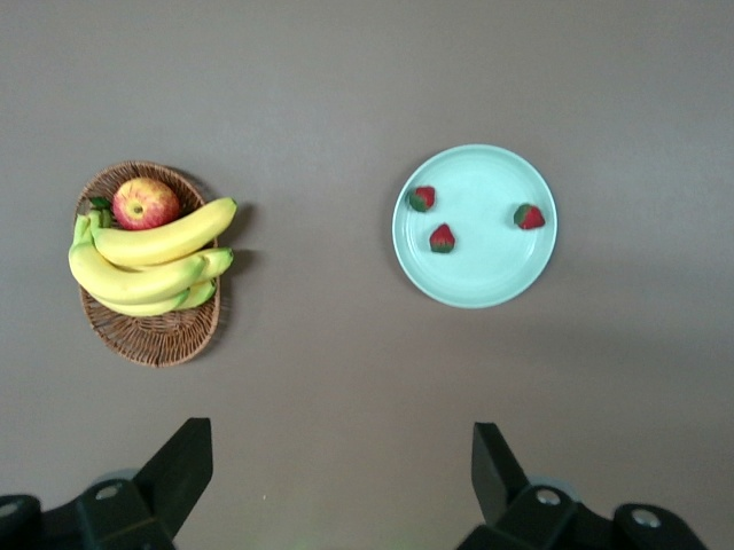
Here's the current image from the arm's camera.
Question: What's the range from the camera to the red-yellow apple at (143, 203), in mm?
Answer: ~538 mm.

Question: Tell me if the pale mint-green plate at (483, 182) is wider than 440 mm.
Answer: No.

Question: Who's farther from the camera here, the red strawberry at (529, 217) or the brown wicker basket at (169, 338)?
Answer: The brown wicker basket.

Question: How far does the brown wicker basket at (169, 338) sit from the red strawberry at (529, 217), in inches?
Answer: ~20.2 in.

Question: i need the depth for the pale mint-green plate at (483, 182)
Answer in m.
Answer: ~0.551 m.

